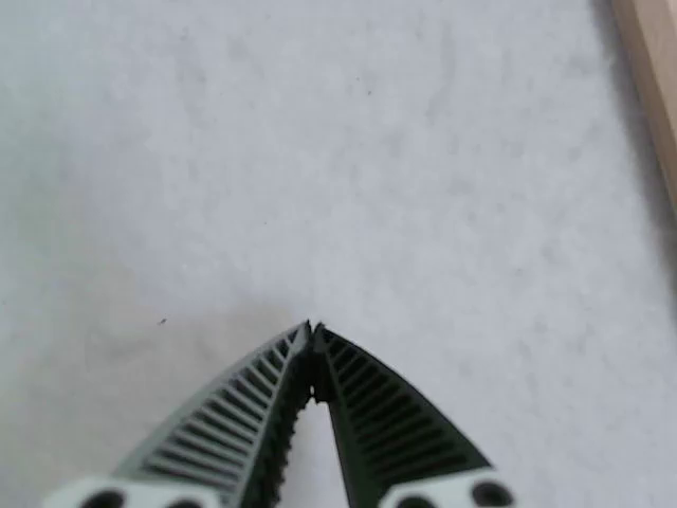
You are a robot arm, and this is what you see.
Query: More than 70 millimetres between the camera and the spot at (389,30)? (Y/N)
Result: Y
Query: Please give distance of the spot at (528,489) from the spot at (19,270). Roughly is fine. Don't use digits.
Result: one hundred forty-nine millimetres
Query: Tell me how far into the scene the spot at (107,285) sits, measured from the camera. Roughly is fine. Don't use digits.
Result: one hundred thirty-four millimetres
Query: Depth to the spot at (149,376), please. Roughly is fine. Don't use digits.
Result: one hundred thirty-one millimetres
